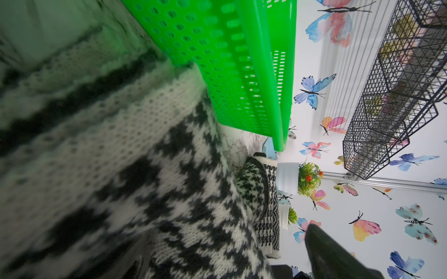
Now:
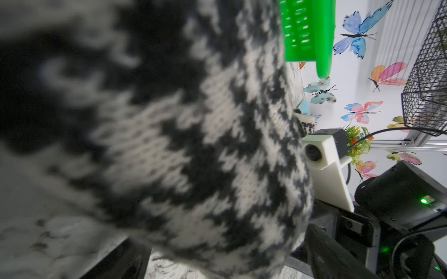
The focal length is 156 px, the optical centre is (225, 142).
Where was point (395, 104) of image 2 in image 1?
[339, 147]
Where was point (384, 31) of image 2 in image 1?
[330, 93]
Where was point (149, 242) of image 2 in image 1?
moved
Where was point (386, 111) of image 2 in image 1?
[333, 151]
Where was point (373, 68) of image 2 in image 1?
[323, 117]
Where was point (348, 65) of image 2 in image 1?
[305, 112]
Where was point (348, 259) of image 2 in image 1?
on the gripper
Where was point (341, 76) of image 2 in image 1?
[300, 119]
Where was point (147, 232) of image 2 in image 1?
moved
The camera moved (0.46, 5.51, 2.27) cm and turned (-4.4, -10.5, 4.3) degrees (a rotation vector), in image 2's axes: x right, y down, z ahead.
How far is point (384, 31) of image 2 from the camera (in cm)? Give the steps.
Match in image 1: (330, 93)
Lens distortion: small, but non-square pixels can throw off triangulation
Depth by eye ≈ 39.4 cm
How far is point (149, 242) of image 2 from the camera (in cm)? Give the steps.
Match in image 1: it moved, so can't triangulate
Depth by eye ≈ 6.1 cm
